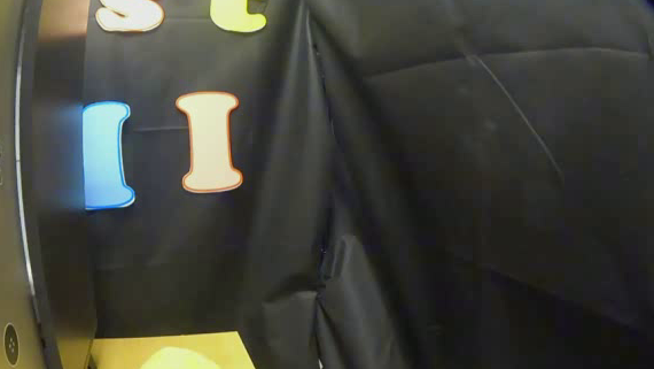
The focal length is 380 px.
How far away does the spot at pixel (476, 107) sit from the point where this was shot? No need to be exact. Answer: approximately 22 inches
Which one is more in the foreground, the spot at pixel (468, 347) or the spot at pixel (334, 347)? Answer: the spot at pixel (468, 347)
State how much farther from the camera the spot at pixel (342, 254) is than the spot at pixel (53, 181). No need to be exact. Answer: approximately 23 inches
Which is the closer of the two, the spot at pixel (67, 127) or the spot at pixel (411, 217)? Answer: the spot at pixel (67, 127)
